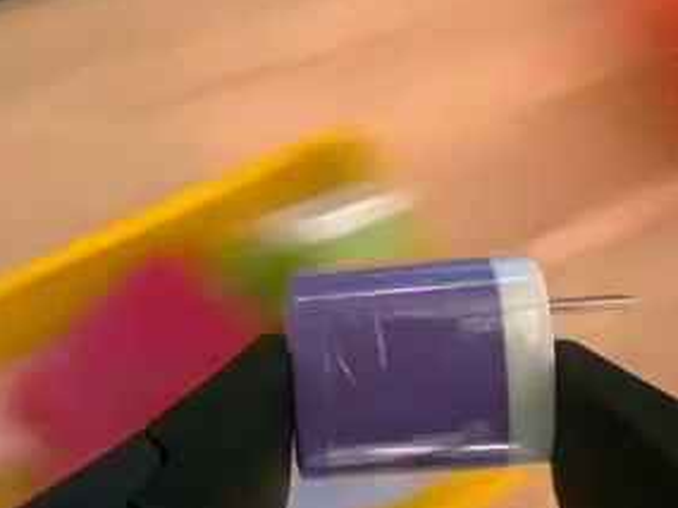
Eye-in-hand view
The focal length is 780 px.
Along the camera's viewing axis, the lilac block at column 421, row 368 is 10cm out.
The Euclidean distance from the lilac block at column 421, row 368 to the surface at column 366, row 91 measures 20cm.
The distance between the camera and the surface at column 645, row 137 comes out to 32cm.
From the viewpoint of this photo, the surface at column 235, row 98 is 27cm away.
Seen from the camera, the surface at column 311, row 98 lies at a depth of 28cm.
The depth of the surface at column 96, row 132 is 25cm.
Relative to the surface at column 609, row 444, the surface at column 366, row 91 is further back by 20cm.
